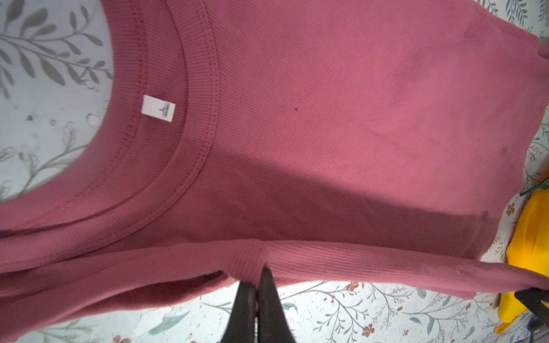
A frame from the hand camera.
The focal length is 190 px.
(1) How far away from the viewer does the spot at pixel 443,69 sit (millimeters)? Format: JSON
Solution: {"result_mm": 156}
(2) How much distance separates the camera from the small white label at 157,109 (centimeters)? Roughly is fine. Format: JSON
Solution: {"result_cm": 10}
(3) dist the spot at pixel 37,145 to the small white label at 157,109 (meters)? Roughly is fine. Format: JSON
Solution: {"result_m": 0.07}
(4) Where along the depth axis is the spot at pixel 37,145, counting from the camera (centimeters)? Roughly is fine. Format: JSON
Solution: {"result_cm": 11}
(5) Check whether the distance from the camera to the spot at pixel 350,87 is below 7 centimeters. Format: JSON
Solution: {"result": false}
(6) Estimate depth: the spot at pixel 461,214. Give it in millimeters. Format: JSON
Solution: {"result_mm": 203}
